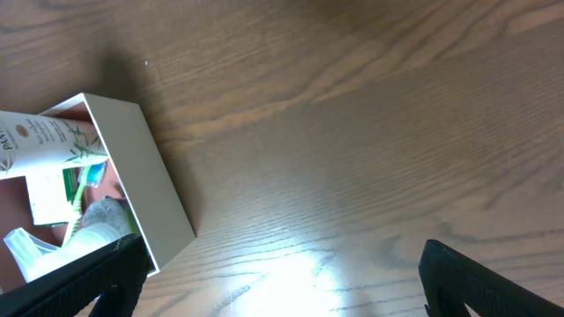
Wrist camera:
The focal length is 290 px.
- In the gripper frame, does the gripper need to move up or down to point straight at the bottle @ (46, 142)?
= down
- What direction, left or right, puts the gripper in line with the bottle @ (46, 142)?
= left
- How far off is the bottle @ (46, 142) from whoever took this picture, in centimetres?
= 25.4
